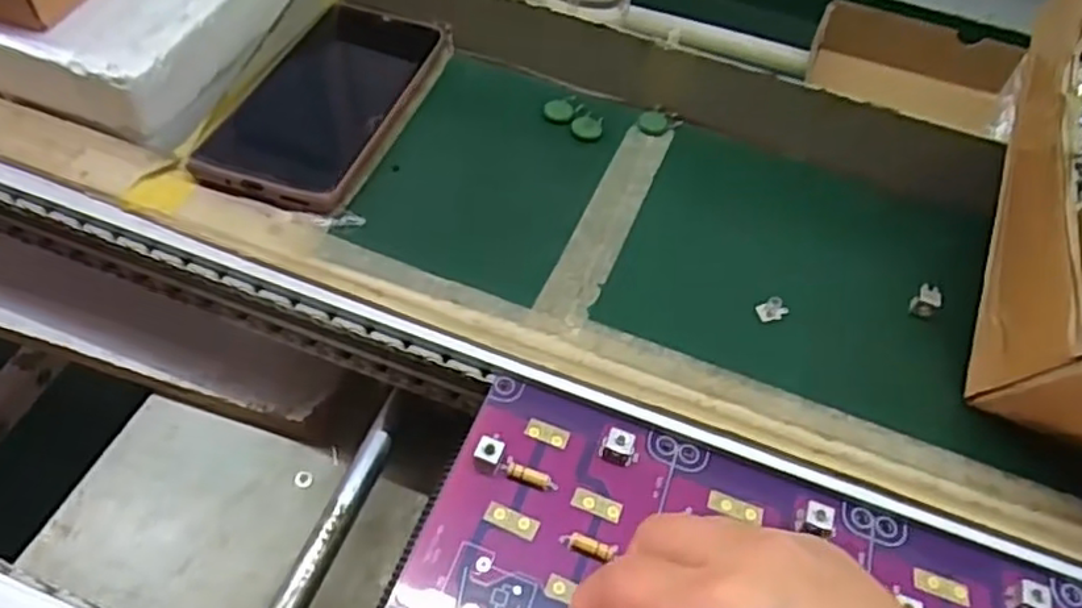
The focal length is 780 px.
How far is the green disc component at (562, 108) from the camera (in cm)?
44.5
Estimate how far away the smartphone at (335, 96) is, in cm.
41.9
